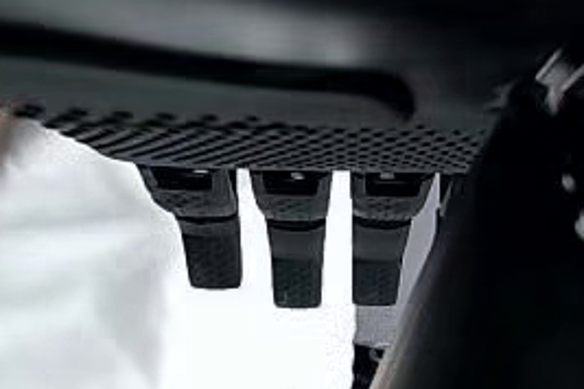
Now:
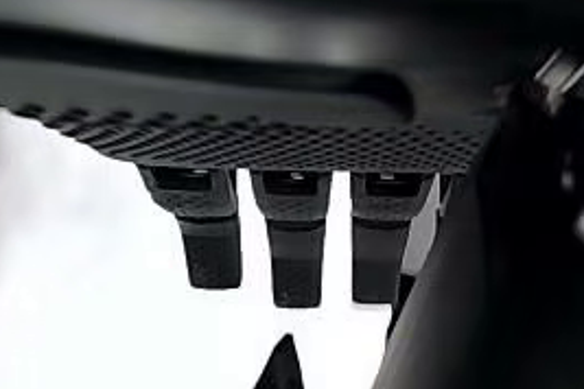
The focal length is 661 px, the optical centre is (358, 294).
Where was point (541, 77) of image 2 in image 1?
on the gripper
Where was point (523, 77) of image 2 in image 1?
on the gripper
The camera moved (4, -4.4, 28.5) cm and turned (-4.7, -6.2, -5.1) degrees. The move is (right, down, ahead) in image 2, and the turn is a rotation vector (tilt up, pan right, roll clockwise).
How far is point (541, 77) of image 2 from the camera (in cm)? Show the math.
Match in image 1: it moves with the camera, so can't triangulate
Depth ≈ 6.2 cm
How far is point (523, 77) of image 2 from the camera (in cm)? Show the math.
Match in image 1: it moves with the camera, so can't triangulate
Depth ≈ 6.2 cm
